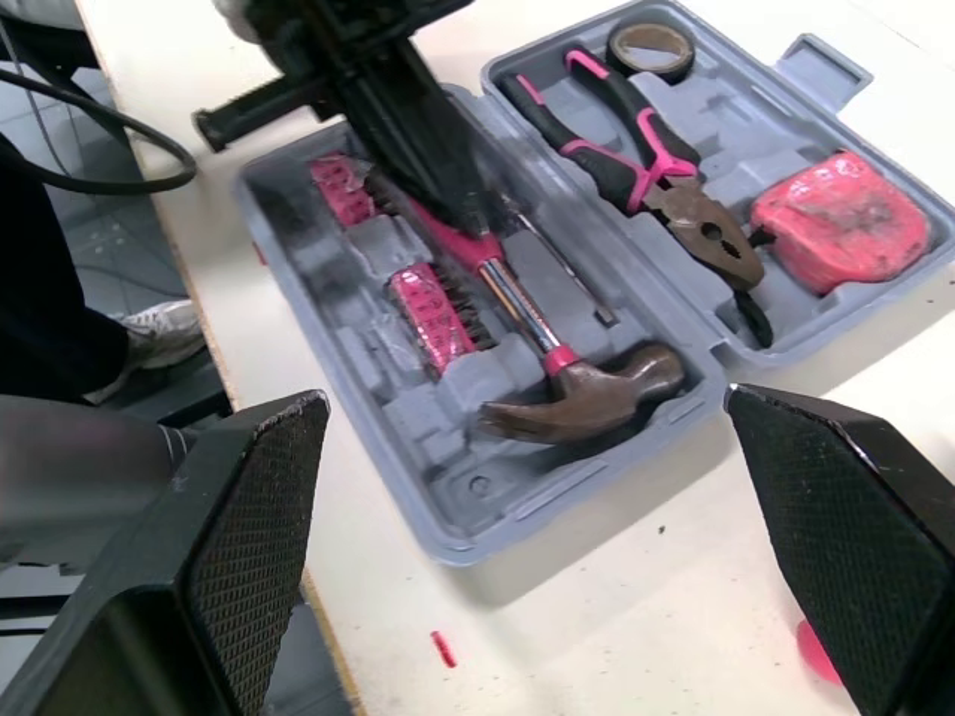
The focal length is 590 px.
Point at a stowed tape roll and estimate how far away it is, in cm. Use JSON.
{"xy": [651, 46], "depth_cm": 29.9}
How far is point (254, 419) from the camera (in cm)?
7.9
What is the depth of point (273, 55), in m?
0.196
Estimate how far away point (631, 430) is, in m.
0.202
